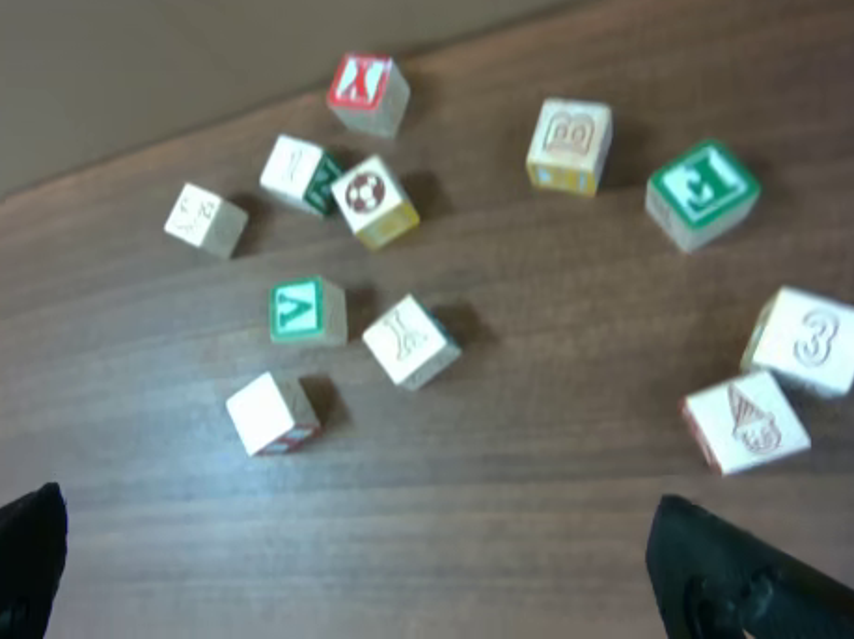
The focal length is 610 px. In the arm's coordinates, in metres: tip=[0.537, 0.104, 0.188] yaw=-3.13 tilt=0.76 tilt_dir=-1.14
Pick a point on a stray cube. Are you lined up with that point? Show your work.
Stray cube: pixel (813, 332)
Spot straight below the gripper: (518, 481)
Gap right in the image ≈ 0.112 m
Gap up in the image ≈ 0.054 m
Image right, in the arm's axes = (cos(yaw), sin(yaw)) = (cos(-3.13), sin(-3.13)) = (-1.000, -0.012)
Image up, in the arm's axes = (-sin(yaw), cos(yaw)) = (0.012, -1.000)
Move = gap right × image right + gap up × image up = 0.112 × (-1.000, -0.012) + 0.054 × (0.012, -1.000) = (-0.111, -0.055) m
Target = tip + move = (0.537, 0.104) + (-0.111, -0.055) = (0.426, 0.049) m
Distance to move = √((-0.111)² + (-0.055)²) = 0.124 m
Lined up (within 0.02 m)? 0.124 ≥ 0.02, so no
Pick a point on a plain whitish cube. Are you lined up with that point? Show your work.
Plain whitish cube: pixel (411, 343)
Spot straight below the gripper: (518, 481)
Gap right in the image ≈ -0.040 m
Gap up in the image ≈ 0.060 m
Image right, in the arm's axes = (cos(yaw), sin(yaw)) = (cos(-3.13), sin(-3.13)) = (-1.000, -0.012)
Image up, in the arm's axes = (-sin(yaw), cos(yaw)) = (0.012, -1.000)
Move = gap right × image right + gap up × image up = -0.040 × (-1.000, -0.012) + 0.060 × (0.012, -1.000) = (0.041, -0.060) m
Target = tip + move = (0.537, 0.104) + (0.041, -0.060) = (0.578, 0.044) m
Distance to move = √(0.041² + (-0.060)²) = 0.073 m
Lined up (within 0.02 m)? 0.073 ≥ 0.02, so no
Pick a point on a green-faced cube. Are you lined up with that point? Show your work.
Green-faced cube: pixel (702, 192)
Spot straight below the gripper: (518, 481)
Gap right in the image ≈ 0.082 m
Gap up in the image ≈ 0.112 m
Image right, in the arm's axes = (cos(yaw), sin(yaw)) = (cos(-3.13), sin(-3.13)) = (-1.000, -0.012)
Image up, in the arm's axes = (-sin(yaw), cos(yaw)) = (0.012, -1.000)
Move = gap right × image right + gap up × image up = 0.082 × (-1.000, -0.012) + 0.112 × (0.012, -1.000) = (-0.081, -0.113) m
Target = tip + move = (0.537, 0.104) + (-0.081, -0.113) = (0.456, -0.009) m
Distance to move = √((-0.081)² + (-0.113)²) = 0.139 m
Lined up (within 0.02 m)? 0.139 ≥ 0.02, so no
